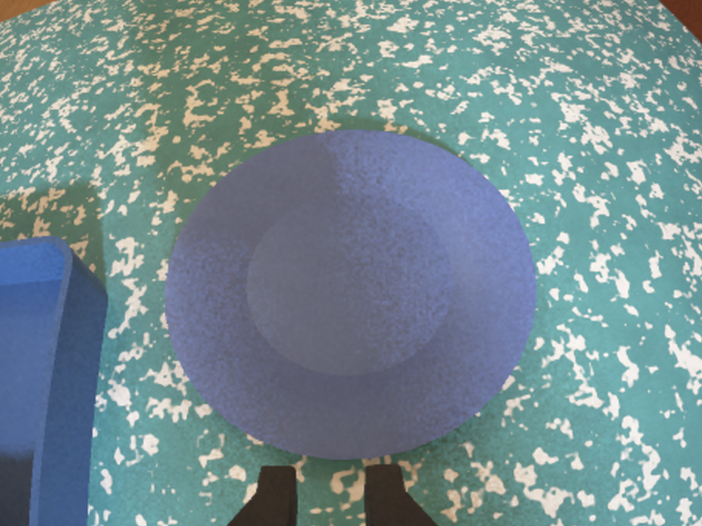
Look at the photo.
lateral offset of the plate at [351, 293] from the gripper fingers in m? right 0.01 m
Advance the TCP 0.15 m along its approach direction: would it remain short of the plate at [351, 293]? nope
Right or left: which way to slide the gripper toward the surface at [571, 304]? right
Tell me the along-axis distance from the gripper's tips to the surface at [571, 304]. I need it in m. 0.11 m
Which one, up or down in the camera frame, makes the tool point straight at the plate at [351, 293]? up
